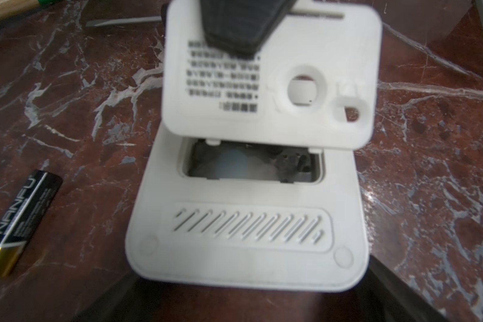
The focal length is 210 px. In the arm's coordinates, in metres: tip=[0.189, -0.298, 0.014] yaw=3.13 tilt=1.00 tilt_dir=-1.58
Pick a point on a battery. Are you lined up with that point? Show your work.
Battery: pixel (37, 185)
Going straight down, the gripper lands at: (257, 265)
Gap right in the picture ≈ -0.118 m
Gap up in the picture ≈ 0.036 m
Picture right, in the arm's axes = (cos(yaw), sin(yaw)) = (cos(3.13), sin(3.13)) = (-1.000, 0.012)
Picture up, in the arm's axes = (-sin(yaw), cos(yaw)) = (-0.012, -1.000)
Move = gap right × picture right + gap up × picture up = -0.118 × (-1.000, 0.012) + 0.036 × (-0.012, -1.000) = (0.118, -0.037) m
New position = tip + move = (0.189, -0.298) + (0.118, -0.037) = (0.307, -0.335) m
Distance to move = √(0.118² + (-0.037)²) = 0.124 m
Lined up (within 0.02 m)? 0.124 ≥ 0.02, so no
